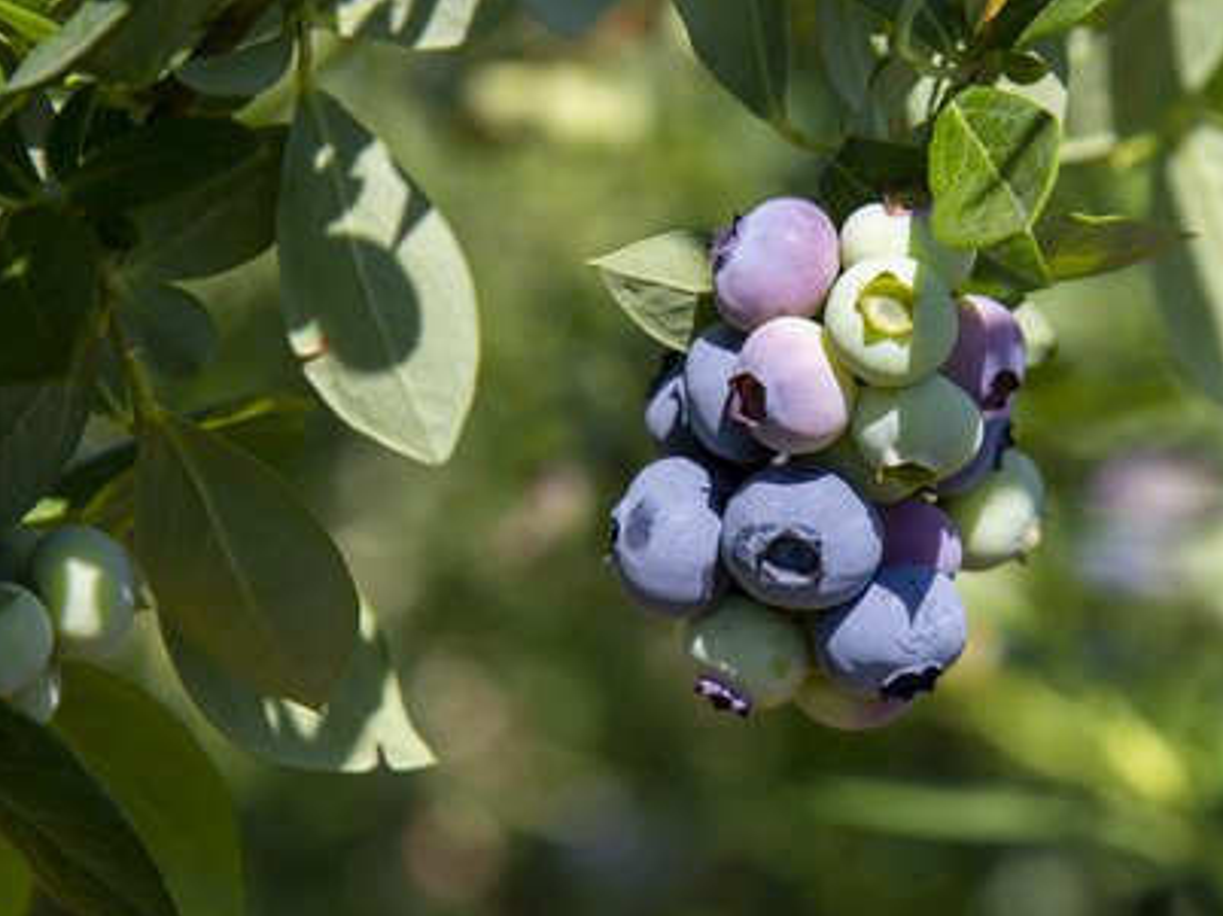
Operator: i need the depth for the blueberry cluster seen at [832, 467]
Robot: 15.2 inches.
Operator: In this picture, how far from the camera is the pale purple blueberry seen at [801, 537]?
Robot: 14.8 inches.
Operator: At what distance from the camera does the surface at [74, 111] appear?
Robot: 14.9 inches.
